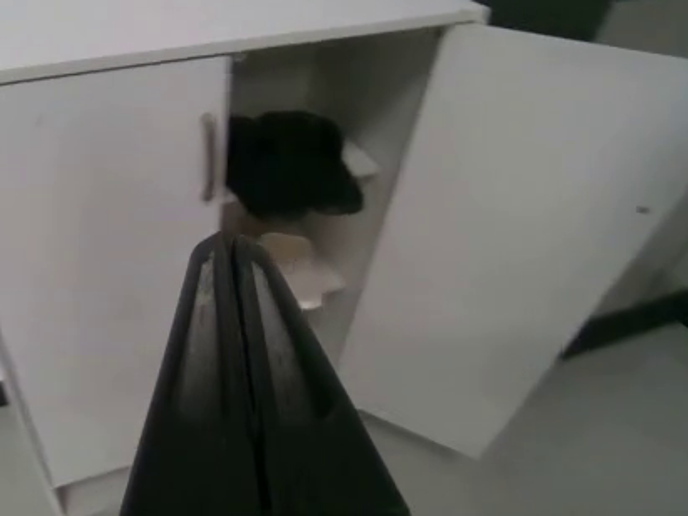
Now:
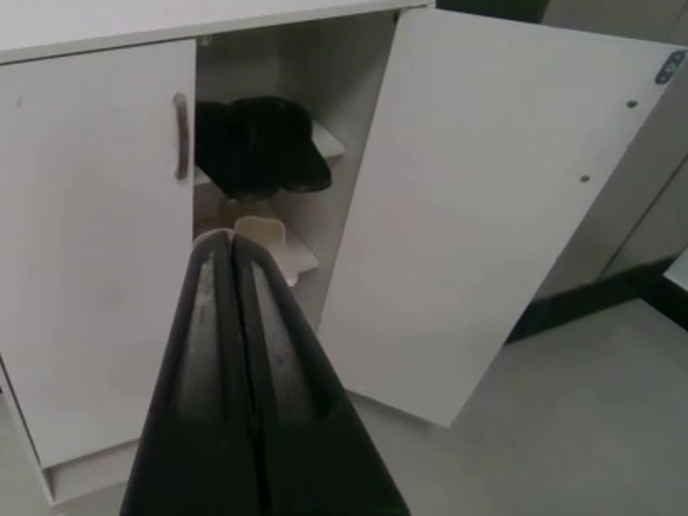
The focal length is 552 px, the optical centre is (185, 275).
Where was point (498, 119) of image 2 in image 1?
[547, 143]
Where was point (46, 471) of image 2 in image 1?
[57, 489]
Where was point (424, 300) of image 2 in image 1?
[457, 328]
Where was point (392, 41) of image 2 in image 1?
[435, 57]
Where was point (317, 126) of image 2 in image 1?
[348, 143]
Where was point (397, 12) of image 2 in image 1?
[441, 28]
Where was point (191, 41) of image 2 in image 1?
[223, 58]
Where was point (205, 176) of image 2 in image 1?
[232, 196]
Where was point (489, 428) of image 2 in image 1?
[517, 456]
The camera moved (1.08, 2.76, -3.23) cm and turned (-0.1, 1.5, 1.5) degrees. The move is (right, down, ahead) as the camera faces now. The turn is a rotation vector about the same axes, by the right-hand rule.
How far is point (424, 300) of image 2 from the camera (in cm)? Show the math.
Same point in image 1: (457, 328)
Lens distortion: small
With the camera's turn undone = (457, 328) rotated by (0.1, -1.5, -1.5) degrees = (440, 320)
Shift in y = 320 - 300 = 20 px
Pixels from centre = 320 - 275 = 45 px
Depth = (focal length * move down - pixels from centre * move ahead) / shift = (552 * 2.76 - 45 * (-3.23)) / 20 = (1523.52 - (-145.35)) / 20 = 1668.87 / 20 = 83.4 cm
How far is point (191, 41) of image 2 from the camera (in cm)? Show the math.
Same point in image 1: (223, 58)
Lens distortion: small
With the camera's turn undone = (223, 58) rotated by (0.1, -1.5, -1.5) degrees = (203, 56)
Shift in y = 56 - 41 = 15 px
Pixels from centre = 56 - 275 = -219 px
Depth = (focal length * move down - pixels from centre * move ahead) / shift = (552 * 2.76 - (-219) * (-3.23)) / 15 = (1523.52 - 707.37) / 15 = 816.15 / 15 = 54.4 cm
